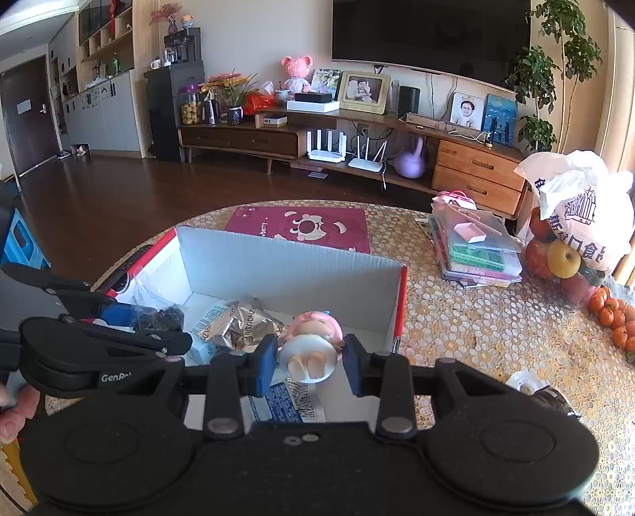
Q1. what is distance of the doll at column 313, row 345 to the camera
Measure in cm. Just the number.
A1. 12.9

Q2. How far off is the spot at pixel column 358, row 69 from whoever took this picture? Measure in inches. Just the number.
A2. 61.8

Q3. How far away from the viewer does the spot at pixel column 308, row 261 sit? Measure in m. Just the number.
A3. 0.316

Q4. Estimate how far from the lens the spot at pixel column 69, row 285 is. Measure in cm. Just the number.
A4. 16.0

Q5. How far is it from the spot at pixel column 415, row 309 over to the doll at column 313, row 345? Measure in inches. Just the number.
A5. 11.6

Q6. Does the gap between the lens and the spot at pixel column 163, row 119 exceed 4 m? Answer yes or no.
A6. No.

